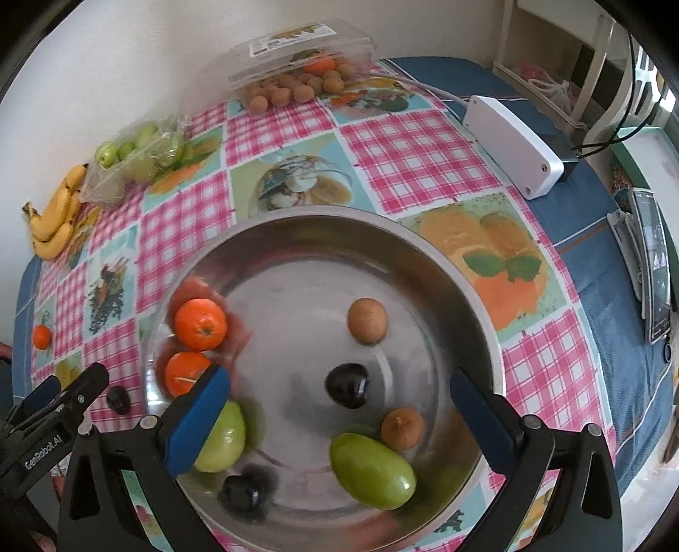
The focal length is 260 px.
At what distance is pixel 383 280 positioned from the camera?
17.4 cm

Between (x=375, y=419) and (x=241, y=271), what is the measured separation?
0.459ft

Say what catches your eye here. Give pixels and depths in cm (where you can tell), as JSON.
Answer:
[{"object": "steel bowl", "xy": [425, 255], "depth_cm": 14.7}, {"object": "white power box", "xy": [514, 147], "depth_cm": 17.3}, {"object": "phone", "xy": [656, 263]}]

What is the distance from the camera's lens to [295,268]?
0.187m

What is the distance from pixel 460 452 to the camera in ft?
0.392

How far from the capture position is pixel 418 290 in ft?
0.530

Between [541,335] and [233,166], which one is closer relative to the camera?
[541,335]

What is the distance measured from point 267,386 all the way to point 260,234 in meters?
0.105

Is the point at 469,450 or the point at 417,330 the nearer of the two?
the point at 469,450

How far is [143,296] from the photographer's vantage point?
203 mm

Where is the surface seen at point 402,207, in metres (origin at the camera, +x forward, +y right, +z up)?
(0.197, 0.051, 0.067)

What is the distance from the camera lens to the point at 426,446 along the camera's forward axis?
13.8cm

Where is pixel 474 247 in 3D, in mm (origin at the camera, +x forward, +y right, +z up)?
(179, 105, 34)

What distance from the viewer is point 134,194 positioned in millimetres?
260

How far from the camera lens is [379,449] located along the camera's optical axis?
0.122 meters

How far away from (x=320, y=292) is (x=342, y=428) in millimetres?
93

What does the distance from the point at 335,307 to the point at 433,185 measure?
0.135 m

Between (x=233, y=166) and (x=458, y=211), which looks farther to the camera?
(x=233, y=166)
